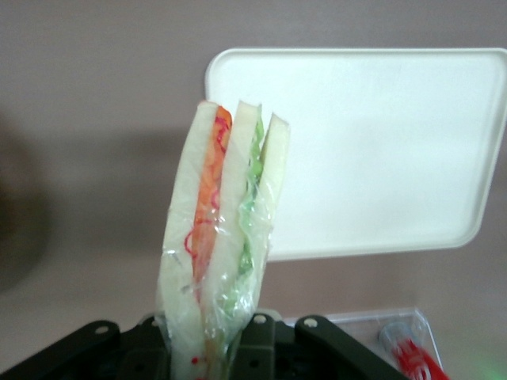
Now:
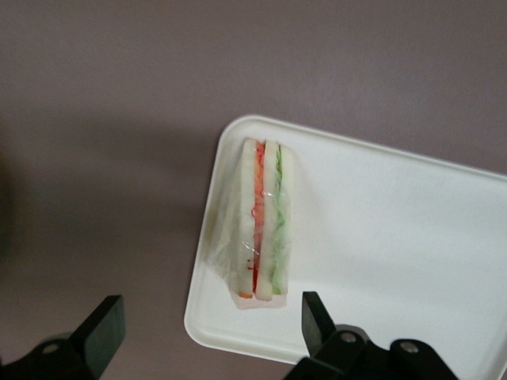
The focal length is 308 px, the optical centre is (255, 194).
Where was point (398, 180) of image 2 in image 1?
[363, 75]
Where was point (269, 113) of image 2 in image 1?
[241, 45]
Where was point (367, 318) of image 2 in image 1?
[366, 202]
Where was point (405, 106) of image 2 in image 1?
[353, 8]
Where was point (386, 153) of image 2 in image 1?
[347, 55]
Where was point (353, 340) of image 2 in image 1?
on the gripper
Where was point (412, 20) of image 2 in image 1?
out of view
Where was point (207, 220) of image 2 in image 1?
hidden
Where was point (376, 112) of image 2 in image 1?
[331, 21]
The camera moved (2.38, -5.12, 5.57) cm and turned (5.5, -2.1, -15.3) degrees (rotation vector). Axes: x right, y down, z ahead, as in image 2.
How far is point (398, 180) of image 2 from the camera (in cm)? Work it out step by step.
Same point in image 1: (363, 75)
Lens distortion: small
With the camera's turn undone = (363, 75) rotated by (-5.5, 2.1, 15.3) degrees = (396, 139)
Disparity in y = 139 - 180 = -41 px
Pixels from centre = 139 - 194 = -55 px
Depth = (focal length * move down - pixels from centre * move ahead) / disparity = (308 * (-5.12) - (-55) * 5.57) / (-41) = (-1576.96 - (-306.35)) / (-41) = -1270.61 / (-41) = 31.0 cm
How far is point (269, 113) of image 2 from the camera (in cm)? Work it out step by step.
Same point in image 1: (241, 45)
Lens distortion: small
With the camera's turn undone = (241, 45) rotated by (-5.5, 2.1, 15.3) degrees = (287, 82)
Disparity in y = 82 - 113 = -31 px
Pixels from centre = 82 - 194 = -112 px
Depth = (focal length * move down - pixels from centre * move ahead) / disparity = (308 * (-5.12) - (-112) * 5.57) / (-31) = (-1576.96 - (-623.84)) / (-31) = -953.12 / (-31) = 30.7 cm
